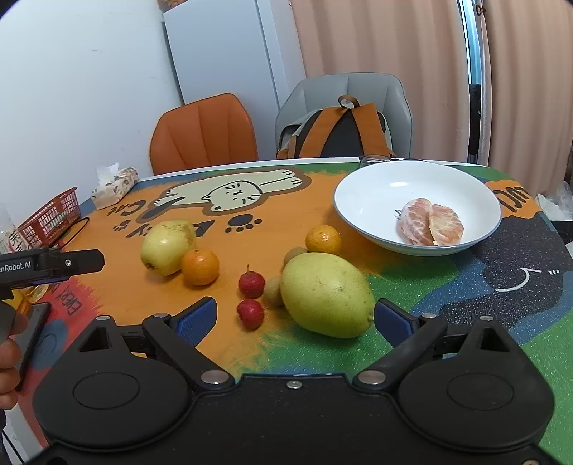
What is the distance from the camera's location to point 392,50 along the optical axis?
3.675 feet

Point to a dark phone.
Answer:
[30, 329]

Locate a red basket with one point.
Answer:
[50, 216]

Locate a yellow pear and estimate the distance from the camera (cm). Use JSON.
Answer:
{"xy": [167, 247], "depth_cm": 27.8}

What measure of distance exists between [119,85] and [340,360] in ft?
3.94

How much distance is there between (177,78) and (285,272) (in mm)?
1343

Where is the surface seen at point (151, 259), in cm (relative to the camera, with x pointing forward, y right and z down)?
(27.3, -16.3, 2.7)

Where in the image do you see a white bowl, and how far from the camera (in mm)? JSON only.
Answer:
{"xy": [372, 200], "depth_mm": 339}

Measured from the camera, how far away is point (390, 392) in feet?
0.18

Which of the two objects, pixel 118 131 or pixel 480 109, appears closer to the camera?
pixel 118 131

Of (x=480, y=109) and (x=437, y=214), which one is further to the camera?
(x=480, y=109)

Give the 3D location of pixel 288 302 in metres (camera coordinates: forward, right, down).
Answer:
(0.197, -0.004, 0.050)

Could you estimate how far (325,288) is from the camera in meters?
0.18

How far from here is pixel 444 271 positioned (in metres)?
0.24

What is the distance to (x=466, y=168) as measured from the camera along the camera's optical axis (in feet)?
1.34

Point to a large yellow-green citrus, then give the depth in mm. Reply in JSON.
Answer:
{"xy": [327, 295], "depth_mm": 177}

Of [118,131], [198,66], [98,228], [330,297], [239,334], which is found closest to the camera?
[330,297]

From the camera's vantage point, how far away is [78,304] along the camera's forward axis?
282mm

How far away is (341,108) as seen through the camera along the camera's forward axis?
75.8cm

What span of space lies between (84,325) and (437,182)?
0.52m

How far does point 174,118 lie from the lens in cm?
103.7

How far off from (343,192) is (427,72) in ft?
4.41

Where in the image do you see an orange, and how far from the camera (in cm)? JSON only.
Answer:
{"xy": [200, 267], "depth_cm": 26.6}
